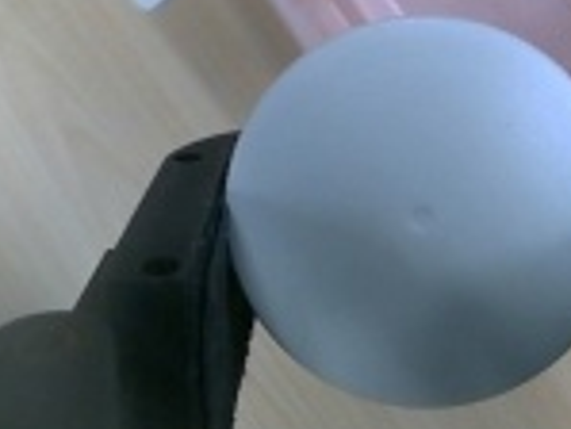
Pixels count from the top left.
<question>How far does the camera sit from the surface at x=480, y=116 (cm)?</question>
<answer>Approximately 8.0 cm.</answer>
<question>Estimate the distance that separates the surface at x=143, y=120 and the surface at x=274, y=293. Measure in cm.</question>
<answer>Approximately 22.0 cm.</answer>
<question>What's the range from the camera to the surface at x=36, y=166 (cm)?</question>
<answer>Approximately 30.5 cm.</answer>
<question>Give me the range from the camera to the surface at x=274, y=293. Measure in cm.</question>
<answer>Approximately 8.4 cm.</answer>
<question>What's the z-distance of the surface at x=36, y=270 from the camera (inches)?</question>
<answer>Approximately 12.4 in.</answer>
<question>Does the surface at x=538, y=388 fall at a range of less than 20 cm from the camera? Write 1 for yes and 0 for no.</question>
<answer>0</answer>
